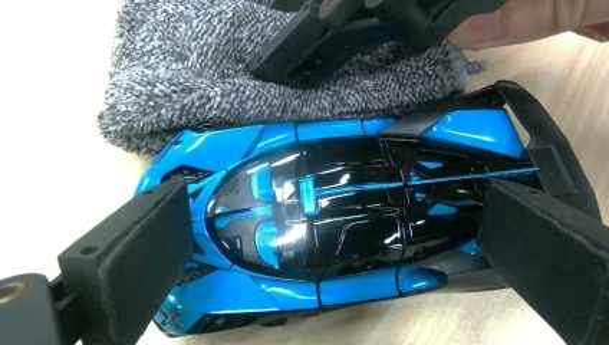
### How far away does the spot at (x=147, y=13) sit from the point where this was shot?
13 cm

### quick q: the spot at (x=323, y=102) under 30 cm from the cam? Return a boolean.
true

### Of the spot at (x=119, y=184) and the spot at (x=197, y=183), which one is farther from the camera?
the spot at (x=119, y=184)

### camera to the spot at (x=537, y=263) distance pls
7 cm

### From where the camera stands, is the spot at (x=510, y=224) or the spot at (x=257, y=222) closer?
the spot at (x=510, y=224)

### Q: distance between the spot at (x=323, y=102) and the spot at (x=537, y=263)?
8 cm

